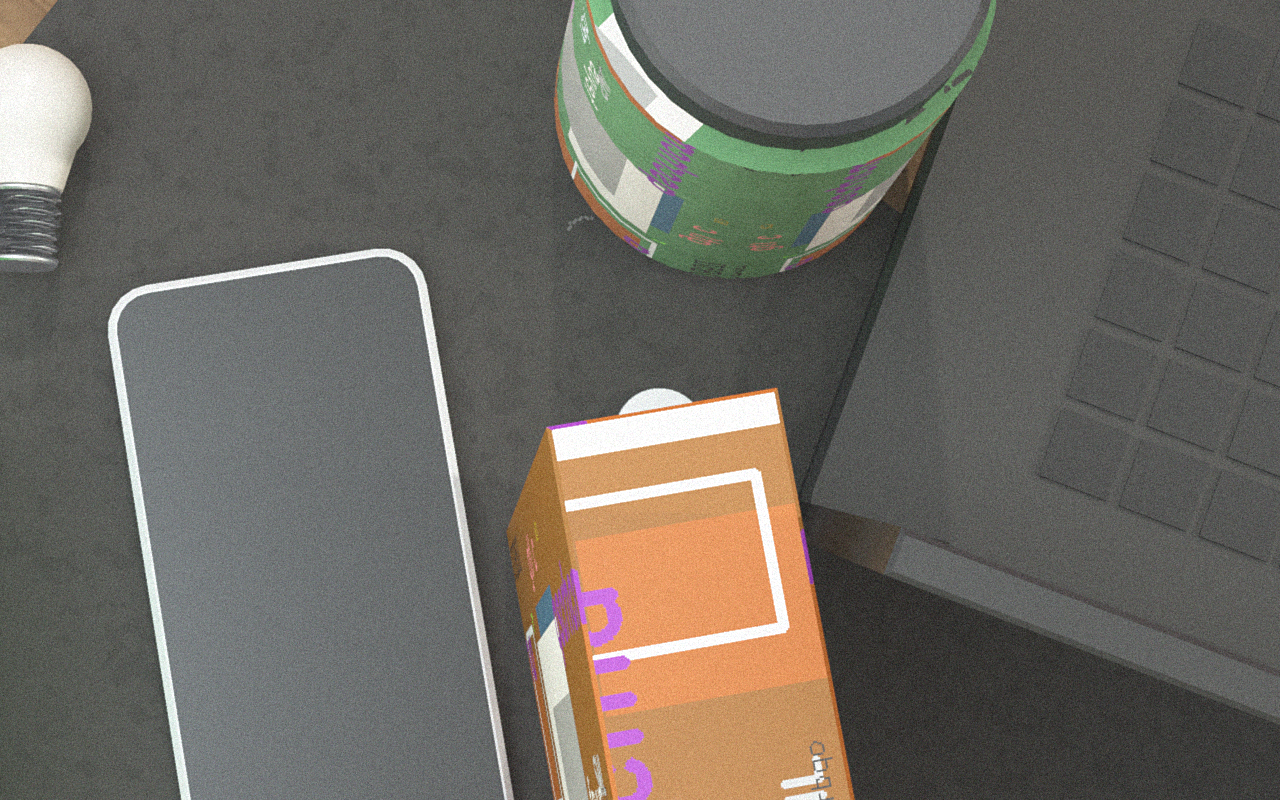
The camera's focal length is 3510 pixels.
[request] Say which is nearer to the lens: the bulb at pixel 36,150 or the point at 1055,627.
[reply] The point at 1055,627
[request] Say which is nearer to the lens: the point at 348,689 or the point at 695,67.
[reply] The point at 695,67
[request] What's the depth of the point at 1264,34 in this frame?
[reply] 79.2 cm
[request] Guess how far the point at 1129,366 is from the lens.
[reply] 77.8 cm
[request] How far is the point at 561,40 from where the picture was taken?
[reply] 79.2 cm
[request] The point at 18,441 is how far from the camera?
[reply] 77.0 cm
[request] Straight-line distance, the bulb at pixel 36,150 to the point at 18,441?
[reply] 6.5 cm
